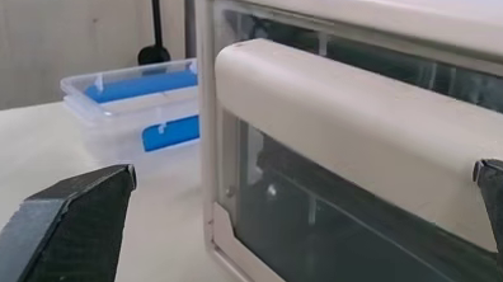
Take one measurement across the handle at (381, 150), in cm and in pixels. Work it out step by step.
Physical size ≈ 3.3 cm
Endpoints: (369, 191), (403, 83)
Size in pixels = √((403 - 369)² + (191 - 83)²) = 113 px
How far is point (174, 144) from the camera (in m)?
0.425
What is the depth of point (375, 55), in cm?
18.6
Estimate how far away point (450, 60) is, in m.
0.161
